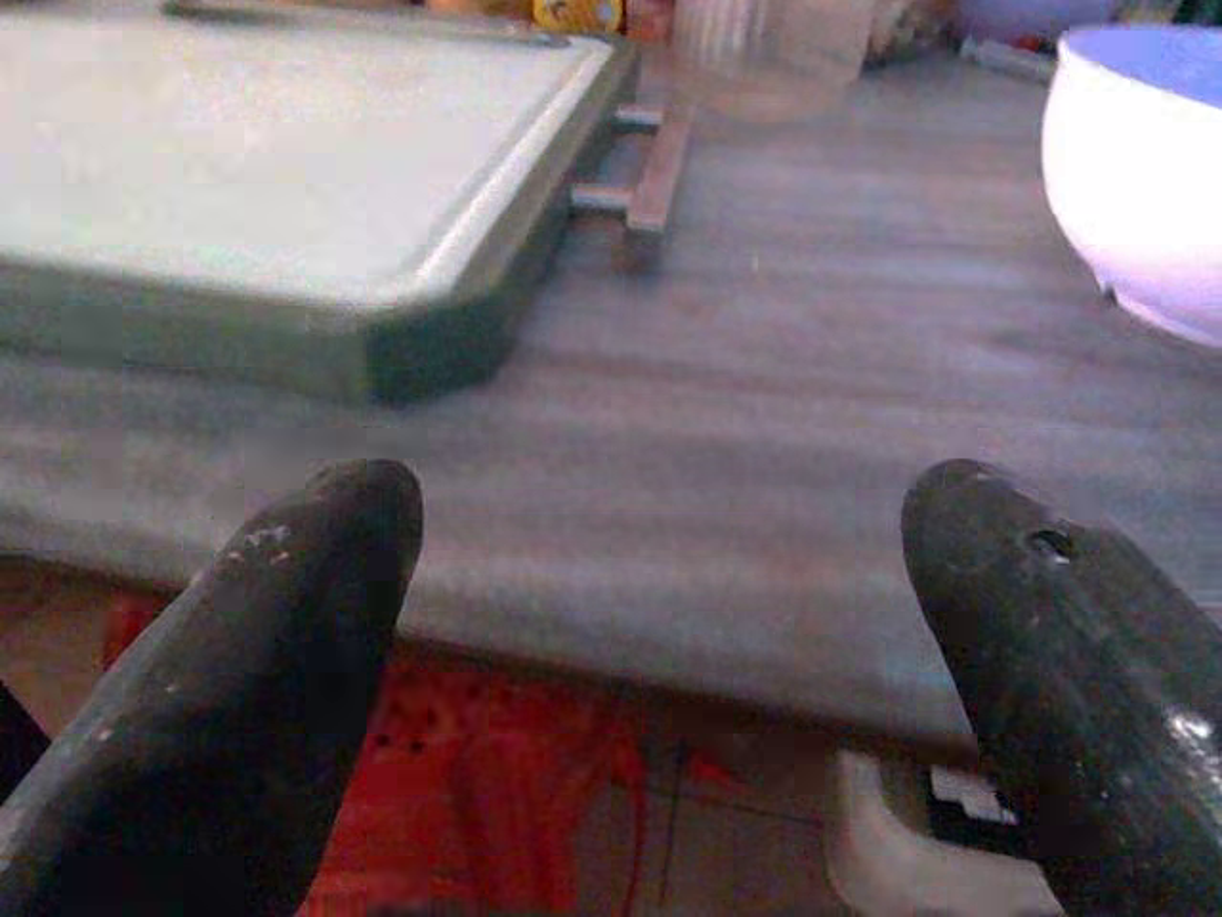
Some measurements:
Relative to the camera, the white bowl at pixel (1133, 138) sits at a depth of 7.5 in.
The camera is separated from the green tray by 8.0 in.
